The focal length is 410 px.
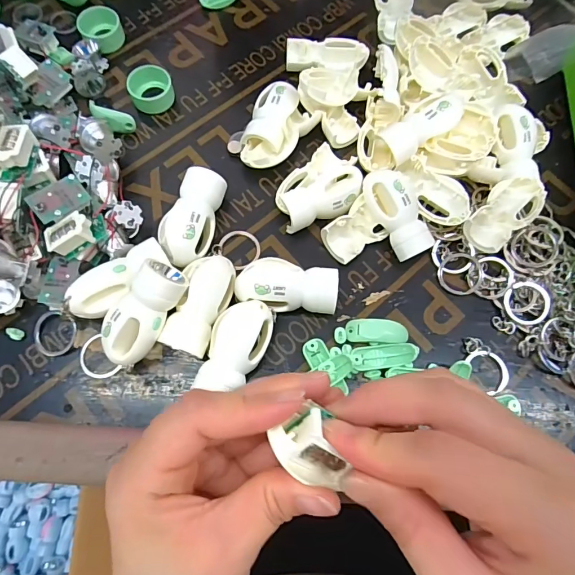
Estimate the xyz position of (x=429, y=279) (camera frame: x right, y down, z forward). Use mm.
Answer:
(101, -6, 290)

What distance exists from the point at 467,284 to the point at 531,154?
0.386 ft

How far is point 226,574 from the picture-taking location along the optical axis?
0.468 feet

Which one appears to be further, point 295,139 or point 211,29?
point 211,29

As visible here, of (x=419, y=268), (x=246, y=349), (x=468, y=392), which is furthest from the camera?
(x=419, y=268)

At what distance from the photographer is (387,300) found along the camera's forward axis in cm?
28.5

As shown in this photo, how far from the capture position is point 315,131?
31.4 cm

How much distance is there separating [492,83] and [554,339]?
0.674 feet

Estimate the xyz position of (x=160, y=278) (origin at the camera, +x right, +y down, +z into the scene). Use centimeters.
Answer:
(-7.3, -0.5, 23.4)

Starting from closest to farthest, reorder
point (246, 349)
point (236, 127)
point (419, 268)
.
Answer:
point (246, 349) → point (419, 268) → point (236, 127)

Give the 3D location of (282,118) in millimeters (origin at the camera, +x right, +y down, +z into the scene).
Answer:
(-4, -127, 306)

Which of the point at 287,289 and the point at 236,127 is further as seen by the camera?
the point at 236,127

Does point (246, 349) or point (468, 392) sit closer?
point (468, 392)

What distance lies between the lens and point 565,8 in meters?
0.37

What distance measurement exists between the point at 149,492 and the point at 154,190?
220 mm

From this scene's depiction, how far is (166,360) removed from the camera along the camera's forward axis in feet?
0.88

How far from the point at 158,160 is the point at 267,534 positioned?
0.863ft

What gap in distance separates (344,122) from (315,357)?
0.606 ft

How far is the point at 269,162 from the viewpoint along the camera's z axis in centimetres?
29.5

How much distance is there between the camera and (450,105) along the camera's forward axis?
284 mm

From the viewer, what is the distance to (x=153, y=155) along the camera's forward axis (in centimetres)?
31.2

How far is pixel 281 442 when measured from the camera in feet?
0.50
